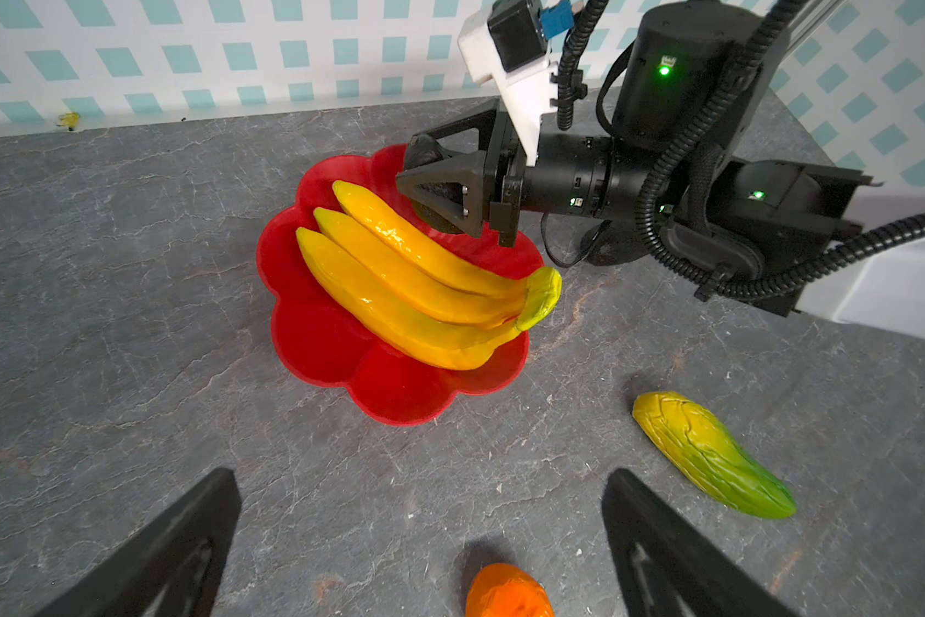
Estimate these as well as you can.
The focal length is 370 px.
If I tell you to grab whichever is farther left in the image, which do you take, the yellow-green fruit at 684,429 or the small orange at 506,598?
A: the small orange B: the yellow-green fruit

A

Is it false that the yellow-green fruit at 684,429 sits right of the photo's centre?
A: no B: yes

A

